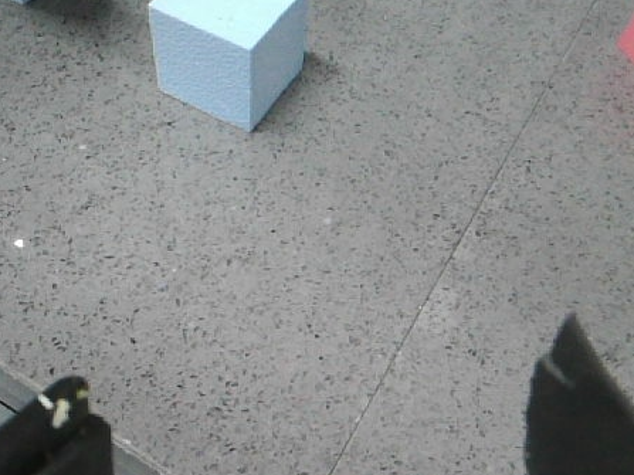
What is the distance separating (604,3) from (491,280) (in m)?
0.24

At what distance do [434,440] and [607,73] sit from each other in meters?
0.26

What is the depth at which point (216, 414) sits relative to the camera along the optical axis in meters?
0.29

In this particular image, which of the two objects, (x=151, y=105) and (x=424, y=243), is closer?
(x=424, y=243)

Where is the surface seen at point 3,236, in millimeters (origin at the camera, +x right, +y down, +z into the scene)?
(-148, -1, 329)

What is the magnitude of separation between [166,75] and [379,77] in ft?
0.41

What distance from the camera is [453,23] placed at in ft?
1.46

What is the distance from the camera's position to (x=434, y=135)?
391 millimetres

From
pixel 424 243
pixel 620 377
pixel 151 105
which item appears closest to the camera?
pixel 620 377

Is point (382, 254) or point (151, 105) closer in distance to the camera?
point (382, 254)

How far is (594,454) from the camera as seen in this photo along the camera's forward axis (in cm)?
9.2

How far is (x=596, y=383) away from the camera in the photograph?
0.10m

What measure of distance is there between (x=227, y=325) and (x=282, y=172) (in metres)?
0.09

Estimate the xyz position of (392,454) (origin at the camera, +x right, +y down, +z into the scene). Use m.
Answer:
(0.031, 0.089, 0.291)

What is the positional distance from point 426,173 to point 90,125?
0.595ft

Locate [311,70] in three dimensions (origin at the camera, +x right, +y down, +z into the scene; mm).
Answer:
(-3, -98, 409)

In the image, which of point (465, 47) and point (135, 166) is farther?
point (465, 47)

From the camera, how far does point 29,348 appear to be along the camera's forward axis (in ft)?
0.98

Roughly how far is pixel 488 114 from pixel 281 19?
0.441ft

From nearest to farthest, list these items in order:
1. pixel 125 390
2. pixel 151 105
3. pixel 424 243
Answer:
pixel 125 390
pixel 424 243
pixel 151 105

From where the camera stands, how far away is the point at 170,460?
0.28 m

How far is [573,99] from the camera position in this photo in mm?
416

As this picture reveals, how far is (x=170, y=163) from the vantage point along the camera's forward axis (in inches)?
14.25
